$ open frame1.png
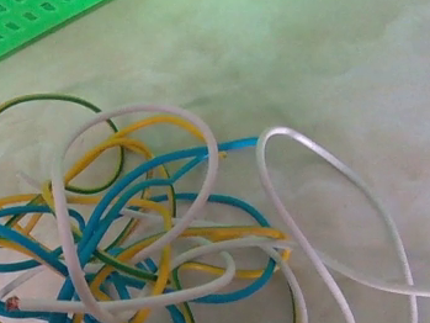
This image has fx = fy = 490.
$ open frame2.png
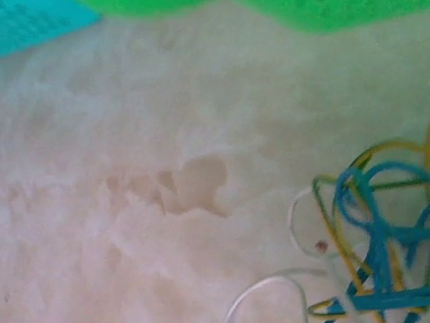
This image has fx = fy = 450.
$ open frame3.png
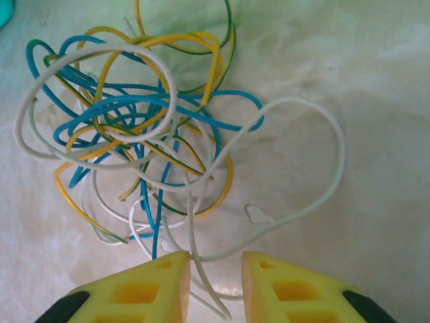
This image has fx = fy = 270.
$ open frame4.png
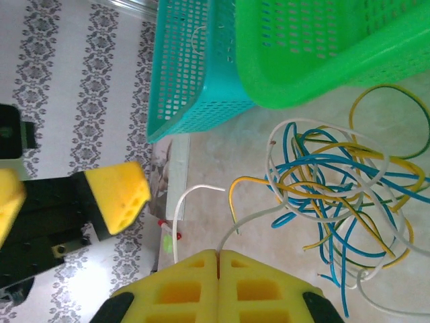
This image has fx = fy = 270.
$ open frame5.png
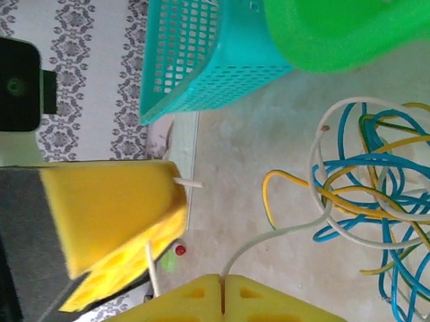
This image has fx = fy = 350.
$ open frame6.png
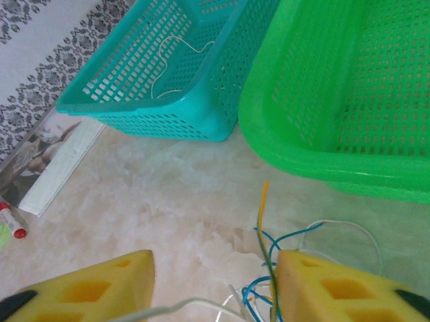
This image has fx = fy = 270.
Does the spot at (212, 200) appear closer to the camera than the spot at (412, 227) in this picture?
no
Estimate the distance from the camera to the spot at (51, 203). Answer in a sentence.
The spot at (51, 203) sits about 42.9 cm away.
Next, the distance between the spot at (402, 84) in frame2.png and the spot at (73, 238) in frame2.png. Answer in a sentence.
I'd say 17.8 cm.
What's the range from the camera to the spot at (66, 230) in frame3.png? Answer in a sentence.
The camera is 17.9 cm from the spot at (66, 230) in frame3.png.
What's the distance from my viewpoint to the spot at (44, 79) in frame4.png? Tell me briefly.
Around 63.6 cm.
